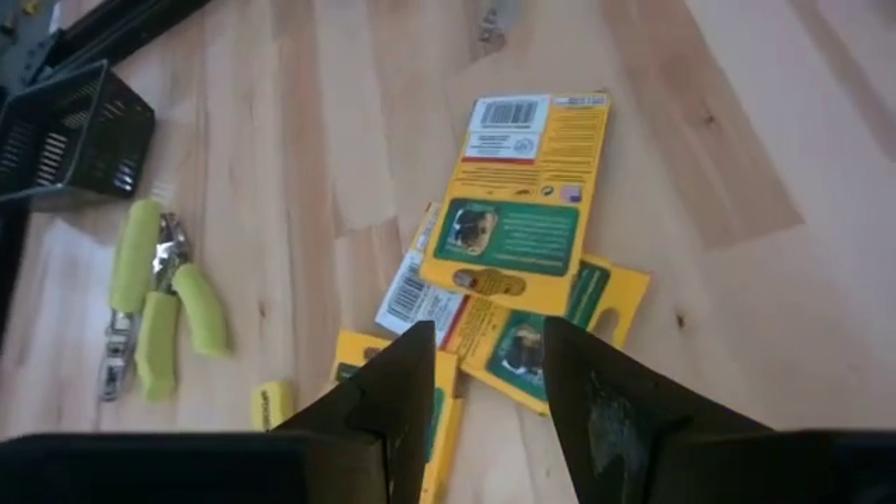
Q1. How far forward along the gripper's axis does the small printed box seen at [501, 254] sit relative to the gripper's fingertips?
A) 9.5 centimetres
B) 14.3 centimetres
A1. A) 9.5 centimetres

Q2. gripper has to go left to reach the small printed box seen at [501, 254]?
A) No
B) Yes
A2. A) No

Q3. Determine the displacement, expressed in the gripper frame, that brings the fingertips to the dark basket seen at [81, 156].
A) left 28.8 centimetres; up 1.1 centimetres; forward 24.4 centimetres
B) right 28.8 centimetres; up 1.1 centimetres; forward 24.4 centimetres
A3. A) left 28.8 centimetres; up 1.1 centimetres; forward 24.4 centimetres

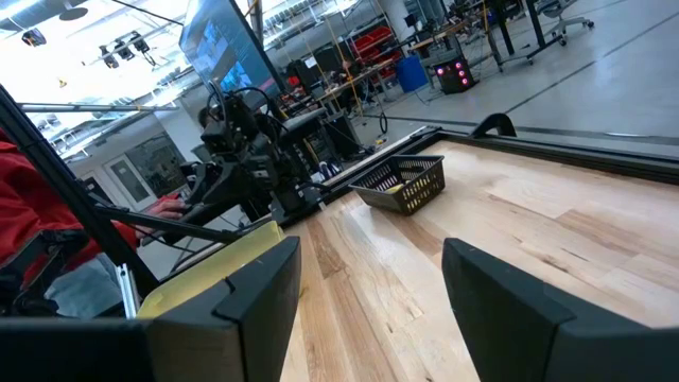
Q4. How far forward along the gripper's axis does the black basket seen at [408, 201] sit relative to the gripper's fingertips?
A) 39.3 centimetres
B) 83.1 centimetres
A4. A) 39.3 centimetres

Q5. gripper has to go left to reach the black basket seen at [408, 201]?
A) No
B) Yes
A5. A) No

